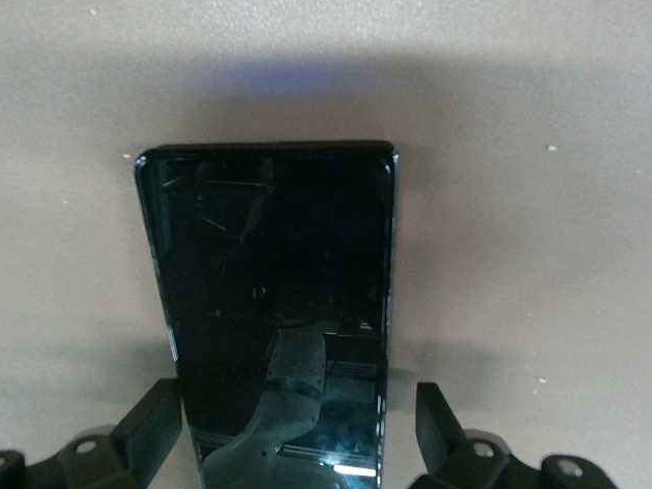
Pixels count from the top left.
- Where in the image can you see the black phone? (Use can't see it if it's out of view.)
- column 274, row 305
